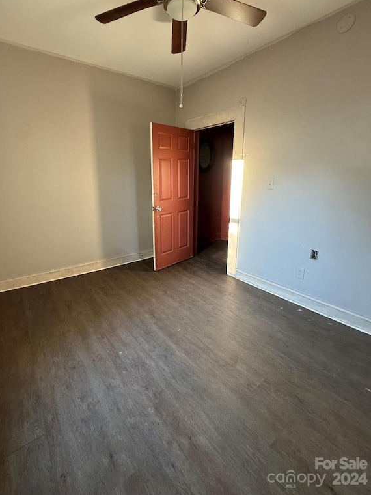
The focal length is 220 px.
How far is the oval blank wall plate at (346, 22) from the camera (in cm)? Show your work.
Edges: (354, 14), (338, 32)
Real span ≈ 19.9 cm
Apparent span = √((354 − 338)² + (32 − 14)²) = 24 px
Distance = focal length × real span ÷ apparent span = 220 × 19.9 ÷ 24 = 182.4 cm
